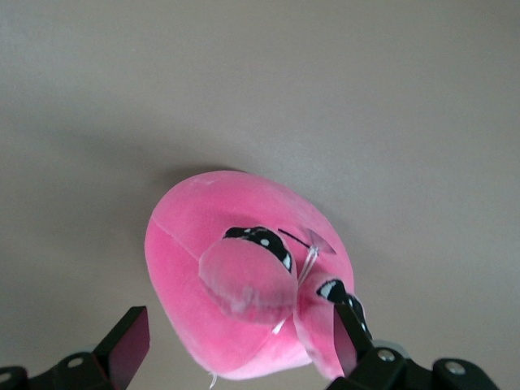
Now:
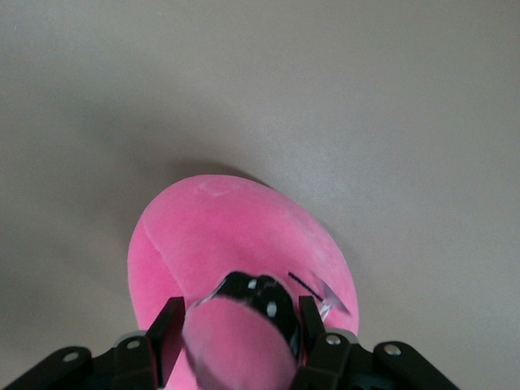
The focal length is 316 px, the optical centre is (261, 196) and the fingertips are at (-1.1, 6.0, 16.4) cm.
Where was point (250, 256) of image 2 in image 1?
[244, 220]
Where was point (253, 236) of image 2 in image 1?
[244, 205]
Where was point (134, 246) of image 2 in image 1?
[149, 239]
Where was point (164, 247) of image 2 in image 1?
[173, 229]
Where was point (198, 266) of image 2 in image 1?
[203, 235]
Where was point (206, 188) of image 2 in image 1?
[200, 181]
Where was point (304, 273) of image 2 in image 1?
[291, 228]
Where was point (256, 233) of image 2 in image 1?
[246, 203]
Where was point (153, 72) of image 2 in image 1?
[137, 101]
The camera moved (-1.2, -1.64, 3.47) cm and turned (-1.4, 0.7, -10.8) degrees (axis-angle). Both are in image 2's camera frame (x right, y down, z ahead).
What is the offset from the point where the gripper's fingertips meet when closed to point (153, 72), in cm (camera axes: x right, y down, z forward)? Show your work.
Match in image 1: (137, 101)
Lens distortion: small
Corrected for the turn = (137, 101) rotated by (1.4, -0.7, 10.8) degrees = (152, 70)
Shift in y = 70 − 72 = -2 px, too small to triangulate
Depth ≈ 25.9 cm
Right of the camera ≈ -9.0 cm
Down from the camera ≈ -10.2 cm
From the fingertips = (right, down, depth) − fingertips = (-9.0, -10.2, 25.9) − (-1.1, 6.0, 16.4) = (-7.9, -16.2, 9.5) cm
Would the fingertips close on that exact spot? no
